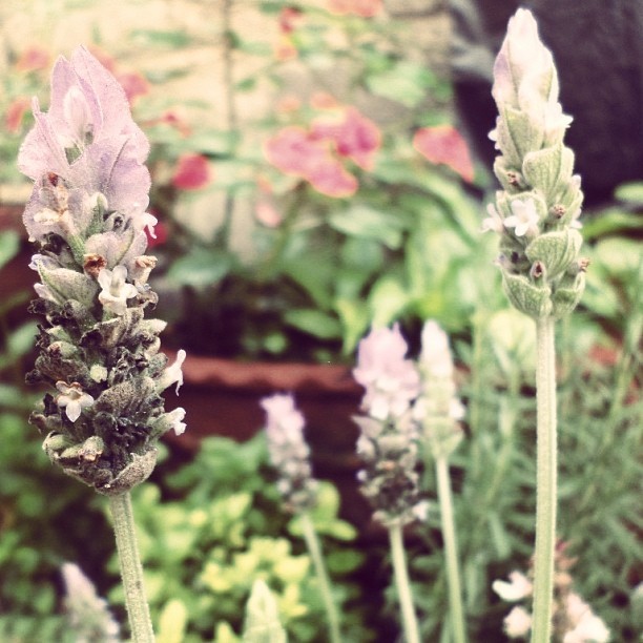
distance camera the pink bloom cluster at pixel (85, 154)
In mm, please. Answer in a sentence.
The pink bloom cluster at pixel (85, 154) lies at roughly 139 millimetres from the camera.

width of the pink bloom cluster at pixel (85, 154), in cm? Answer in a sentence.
The real width of the pink bloom cluster at pixel (85, 154) is roughly 1.4 centimetres.

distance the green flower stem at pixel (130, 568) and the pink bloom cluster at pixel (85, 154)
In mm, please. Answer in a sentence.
The direct distance between the green flower stem at pixel (130, 568) and the pink bloom cluster at pixel (85, 154) works out to 47 millimetres.

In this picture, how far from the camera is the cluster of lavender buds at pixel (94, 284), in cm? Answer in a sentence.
The estimated depth of the cluster of lavender buds at pixel (94, 284) from the camera is 14.1 centimetres.

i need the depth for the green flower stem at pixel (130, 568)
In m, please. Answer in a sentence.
The green flower stem at pixel (130, 568) lies at roughly 0.145 metres from the camera.

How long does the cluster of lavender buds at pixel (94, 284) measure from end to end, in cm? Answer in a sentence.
The object referred to as the cluster of lavender buds at pixel (94, 284) is roughly 5.0 centimetres long.

